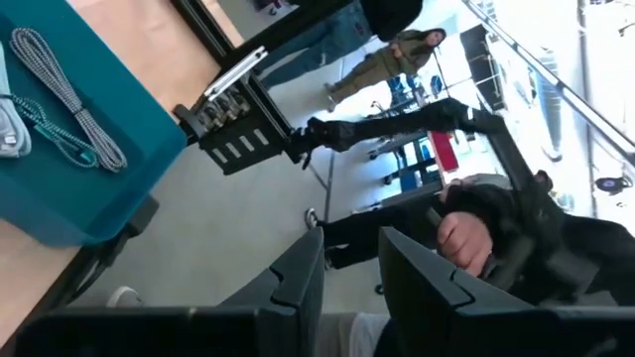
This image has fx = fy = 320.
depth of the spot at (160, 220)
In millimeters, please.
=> 1433 mm
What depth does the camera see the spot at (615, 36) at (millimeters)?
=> 3178 mm
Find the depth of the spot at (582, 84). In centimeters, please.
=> 346.8 cm
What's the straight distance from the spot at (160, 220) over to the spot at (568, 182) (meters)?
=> 4.628 m
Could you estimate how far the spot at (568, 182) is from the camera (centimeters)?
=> 400.5 cm
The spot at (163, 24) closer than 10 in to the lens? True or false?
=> false
